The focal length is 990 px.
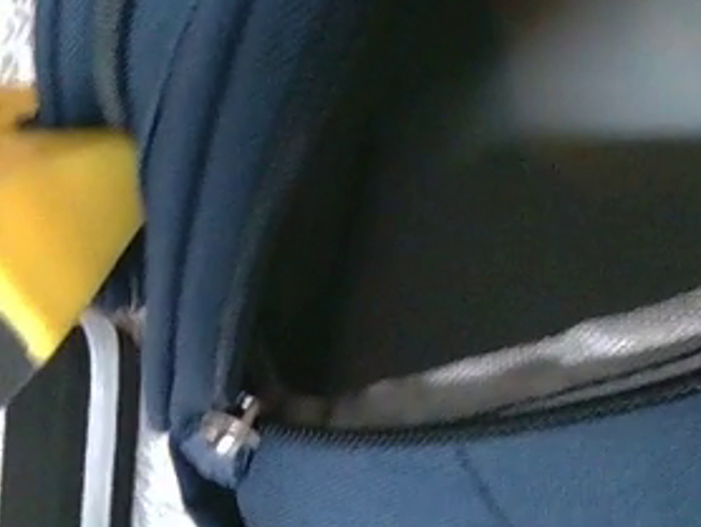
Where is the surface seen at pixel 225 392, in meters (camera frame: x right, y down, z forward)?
(-0.020, 0.021, 0.159)

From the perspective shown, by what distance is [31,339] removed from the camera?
0.163m

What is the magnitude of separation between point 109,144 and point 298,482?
0.065m

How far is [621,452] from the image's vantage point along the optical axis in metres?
0.128

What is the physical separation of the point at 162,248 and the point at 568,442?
6.8 centimetres

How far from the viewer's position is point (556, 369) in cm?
13.2

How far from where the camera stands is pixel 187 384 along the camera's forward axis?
0.162 m

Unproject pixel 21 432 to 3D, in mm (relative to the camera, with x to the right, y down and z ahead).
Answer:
(-165, 85, 481)

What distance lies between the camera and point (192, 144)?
0.140 meters

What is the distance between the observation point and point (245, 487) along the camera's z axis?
0.576 ft

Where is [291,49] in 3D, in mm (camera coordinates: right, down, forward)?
(-7, -26, 121)

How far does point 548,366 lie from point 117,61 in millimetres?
78

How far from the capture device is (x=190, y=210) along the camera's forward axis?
0.148 meters

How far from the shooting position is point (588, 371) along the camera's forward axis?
13.0 cm

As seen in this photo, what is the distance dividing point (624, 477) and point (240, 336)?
0.199 ft

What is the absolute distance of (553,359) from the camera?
0.439 ft

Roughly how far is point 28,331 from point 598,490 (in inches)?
3.70
